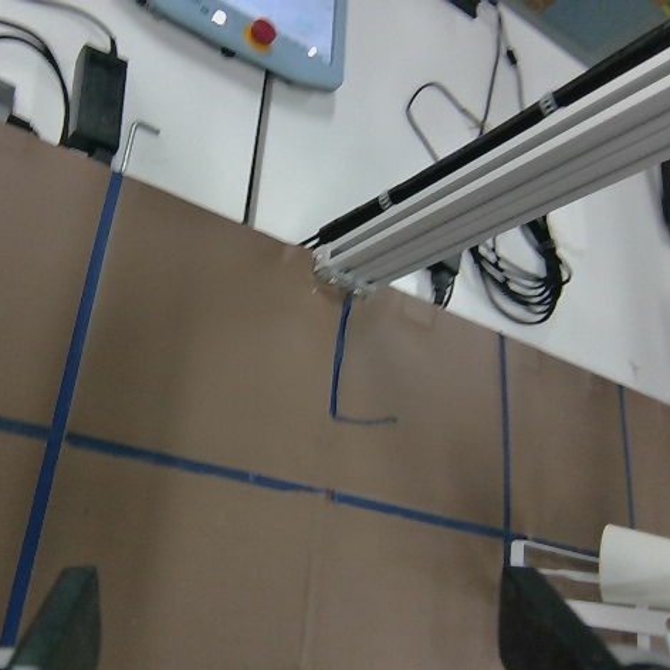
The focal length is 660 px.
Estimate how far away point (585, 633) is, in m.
0.116
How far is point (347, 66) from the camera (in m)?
0.873
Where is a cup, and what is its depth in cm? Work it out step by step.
Position in the image: (646, 568)
Opposite edges: (649, 605), (656, 536)
Span in pixels = sqrt((656 - 649)^2 + (605 - 536)^2) = 69 px
Physical span: about 6.4 cm
Distance from the camera = focal length * physical span / span in pixels = 660 * 6.4 / 69 = 61.2 cm
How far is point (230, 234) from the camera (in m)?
0.601
